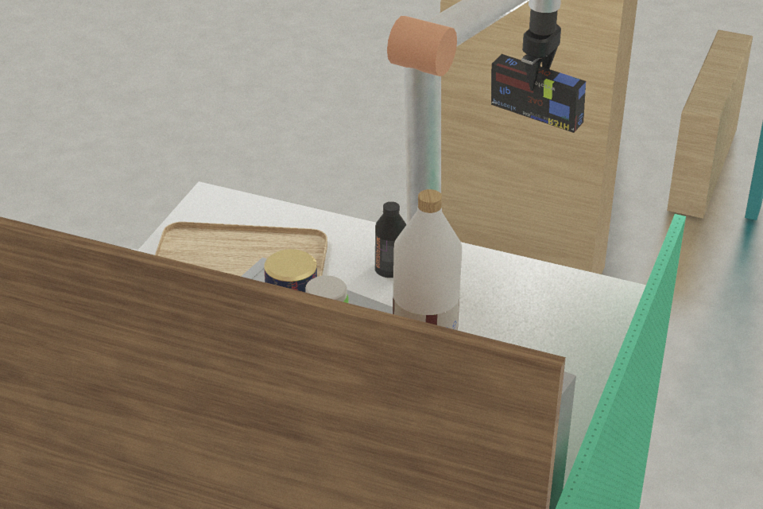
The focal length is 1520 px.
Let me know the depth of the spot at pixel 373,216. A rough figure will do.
14 ft
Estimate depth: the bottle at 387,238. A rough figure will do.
9 ft
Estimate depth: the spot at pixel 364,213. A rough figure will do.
14 ft
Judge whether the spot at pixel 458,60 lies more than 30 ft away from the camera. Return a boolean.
false
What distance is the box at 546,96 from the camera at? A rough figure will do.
9 ft
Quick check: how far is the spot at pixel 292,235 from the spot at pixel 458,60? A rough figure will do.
4 ft
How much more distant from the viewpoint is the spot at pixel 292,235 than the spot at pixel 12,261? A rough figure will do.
3 ft
